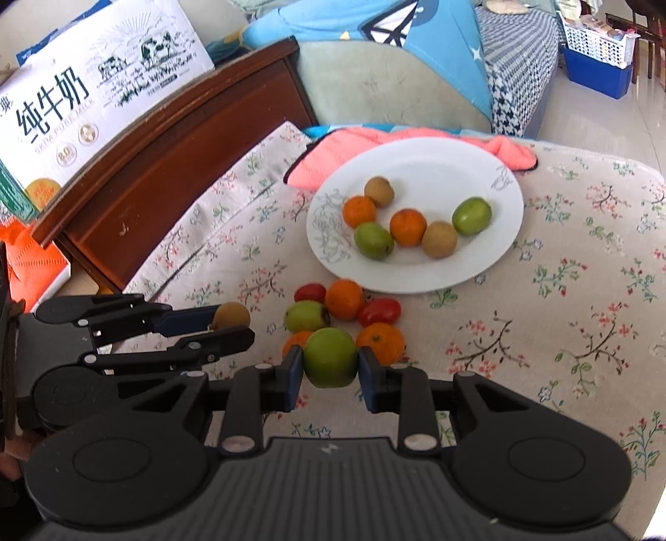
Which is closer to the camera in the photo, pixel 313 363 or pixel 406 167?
pixel 313 363

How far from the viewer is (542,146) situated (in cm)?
28.6

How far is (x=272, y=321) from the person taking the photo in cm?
26.0

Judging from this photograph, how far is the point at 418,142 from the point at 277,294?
225 mm

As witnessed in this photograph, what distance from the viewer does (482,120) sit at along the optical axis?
355 mm

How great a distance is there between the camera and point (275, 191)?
40.4 cm

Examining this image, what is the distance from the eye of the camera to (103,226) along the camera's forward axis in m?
0.32

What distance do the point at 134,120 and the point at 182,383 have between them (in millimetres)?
425

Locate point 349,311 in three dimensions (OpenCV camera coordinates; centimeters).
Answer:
(1.5, 2.3, 22.1)

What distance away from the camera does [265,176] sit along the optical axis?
1.379ft

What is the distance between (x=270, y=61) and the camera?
395 mm

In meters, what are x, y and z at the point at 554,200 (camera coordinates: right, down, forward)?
(0.218, -0.077, 0.233)

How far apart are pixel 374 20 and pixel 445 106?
0.520 feet

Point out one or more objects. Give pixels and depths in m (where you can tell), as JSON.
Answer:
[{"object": "milk carton box", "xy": [83, 91]}, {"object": "green fruit", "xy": [330, 356], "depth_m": 0.131}]

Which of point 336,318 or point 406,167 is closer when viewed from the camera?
point 336,318

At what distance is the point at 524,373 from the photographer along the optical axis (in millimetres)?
161

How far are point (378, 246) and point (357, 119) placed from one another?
0.35 meters

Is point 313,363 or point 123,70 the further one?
point 123,70
